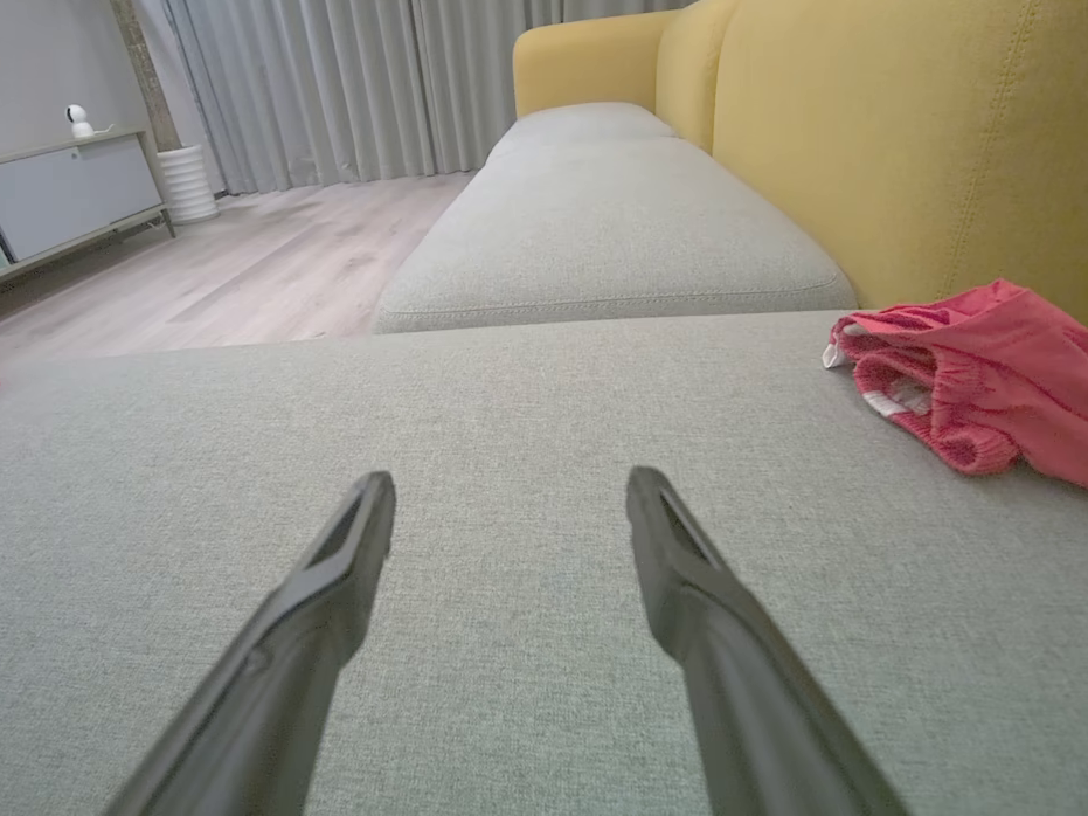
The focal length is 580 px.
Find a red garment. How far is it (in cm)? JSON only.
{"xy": [986, 373], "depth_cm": 24.4}
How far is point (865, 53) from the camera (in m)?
0.622
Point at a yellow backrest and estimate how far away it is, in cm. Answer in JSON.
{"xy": [986, 124], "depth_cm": 46.0}
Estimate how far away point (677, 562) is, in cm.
8.5
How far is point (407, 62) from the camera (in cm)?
328.2
